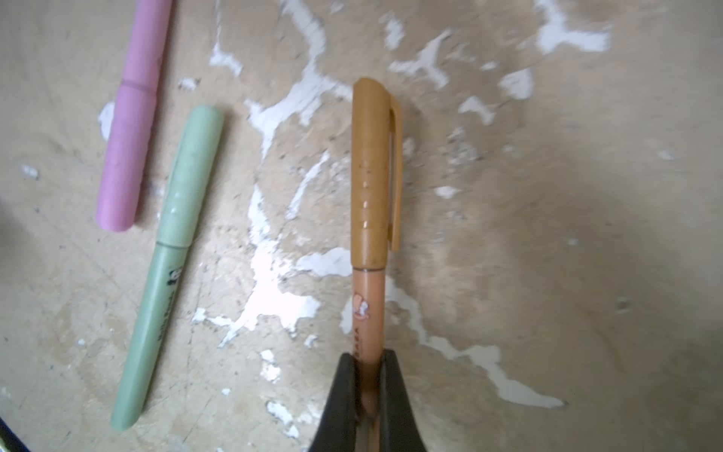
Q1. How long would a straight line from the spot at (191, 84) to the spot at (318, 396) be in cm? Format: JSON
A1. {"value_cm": 14.8}

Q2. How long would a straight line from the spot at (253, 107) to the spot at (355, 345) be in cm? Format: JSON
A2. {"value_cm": 10.6}

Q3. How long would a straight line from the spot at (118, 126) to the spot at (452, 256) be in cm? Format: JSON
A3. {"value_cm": 15.4}

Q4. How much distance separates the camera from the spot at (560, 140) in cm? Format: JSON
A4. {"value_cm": 12.0}

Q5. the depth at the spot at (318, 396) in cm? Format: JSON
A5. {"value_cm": 11.9}

